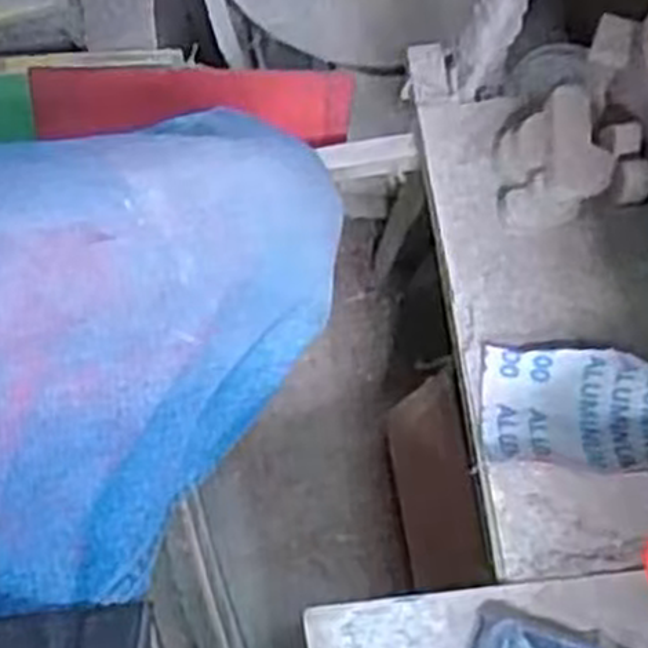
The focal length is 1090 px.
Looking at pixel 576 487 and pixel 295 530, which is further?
pixel 295 530

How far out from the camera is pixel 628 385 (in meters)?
0.649

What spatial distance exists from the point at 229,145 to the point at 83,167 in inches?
2.45

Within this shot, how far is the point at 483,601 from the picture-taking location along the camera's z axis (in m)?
0.613

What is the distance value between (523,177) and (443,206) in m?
0.049

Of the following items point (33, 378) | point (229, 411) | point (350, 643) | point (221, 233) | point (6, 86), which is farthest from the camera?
point (6, 86)

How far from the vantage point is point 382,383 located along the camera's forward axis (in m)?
0.974

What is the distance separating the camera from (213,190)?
432mm

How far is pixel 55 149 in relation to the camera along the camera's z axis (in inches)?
16.80

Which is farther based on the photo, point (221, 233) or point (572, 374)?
point (572, 374)

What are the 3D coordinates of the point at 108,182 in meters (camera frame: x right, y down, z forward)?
(-0.083, -0.055, 0.414)

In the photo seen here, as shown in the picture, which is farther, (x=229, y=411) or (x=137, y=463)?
(x=229, y=411)

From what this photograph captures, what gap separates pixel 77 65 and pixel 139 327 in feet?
1.090

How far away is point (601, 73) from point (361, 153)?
152mm

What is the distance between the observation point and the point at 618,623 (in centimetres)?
61.9

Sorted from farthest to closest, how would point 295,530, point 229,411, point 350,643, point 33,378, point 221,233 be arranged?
point 295,530 > point 350,643 > point 229,411 > point 221,233 > point 33,378

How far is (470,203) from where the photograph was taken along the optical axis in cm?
66.9

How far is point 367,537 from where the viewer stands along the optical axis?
921 mm

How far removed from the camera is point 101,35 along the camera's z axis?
653mm

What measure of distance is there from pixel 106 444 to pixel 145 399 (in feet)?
0.074

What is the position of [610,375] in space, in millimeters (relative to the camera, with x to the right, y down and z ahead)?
(161, 28, 649)

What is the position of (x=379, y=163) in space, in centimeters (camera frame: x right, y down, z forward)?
(3.5, -10.4, 70.6)

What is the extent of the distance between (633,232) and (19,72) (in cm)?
38.9
